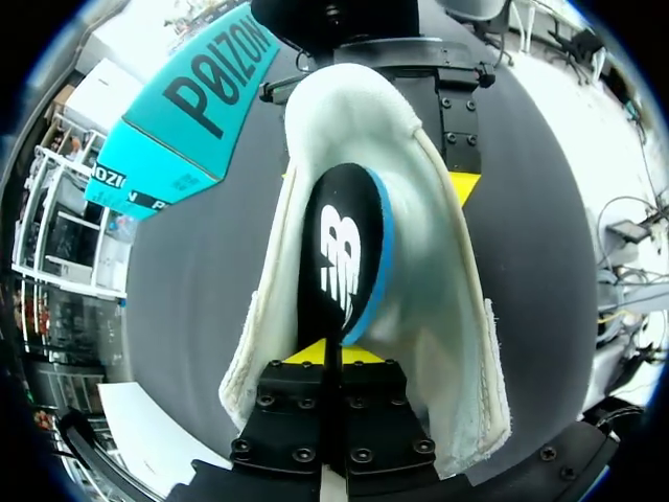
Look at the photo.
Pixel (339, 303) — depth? Around 10.5 centimeters.
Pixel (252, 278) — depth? Around 19.0 centimeters.
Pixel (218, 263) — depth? Around 20.9 centimeters.
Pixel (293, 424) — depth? Around 5.6 centimeters.
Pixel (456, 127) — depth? Around 9.2 centimeters.
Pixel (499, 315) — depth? Around 11.9 centimeters.
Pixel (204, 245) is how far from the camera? Around 22.4 centimeters.
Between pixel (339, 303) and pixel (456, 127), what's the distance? Around 11.4 centimeters.
